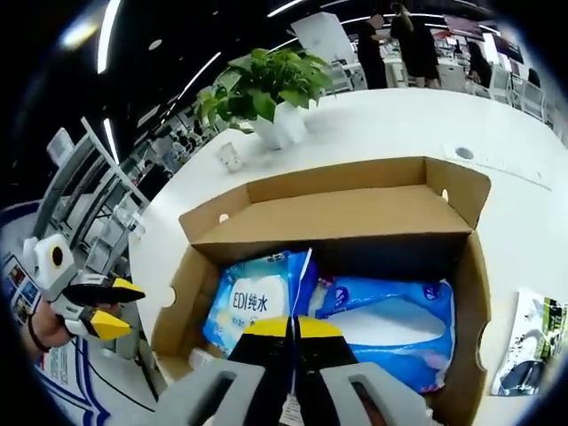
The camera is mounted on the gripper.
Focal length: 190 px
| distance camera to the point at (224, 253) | 20.5 centimetres. |
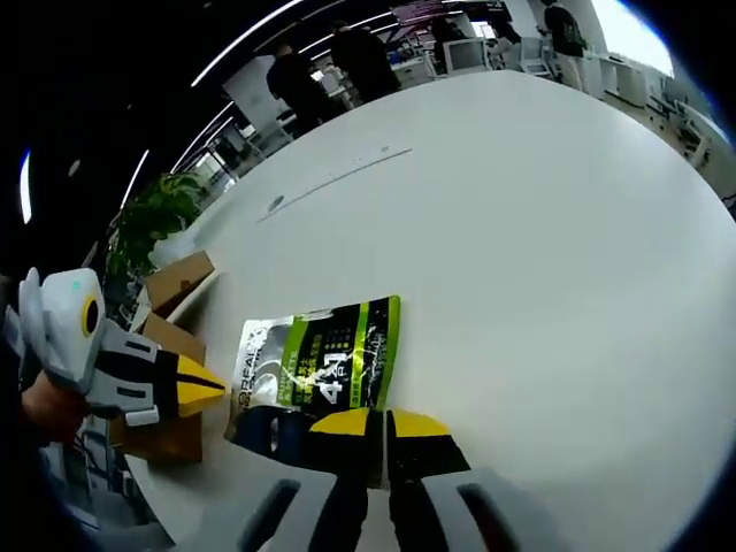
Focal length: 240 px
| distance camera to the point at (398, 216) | 21.7 centimetres. |
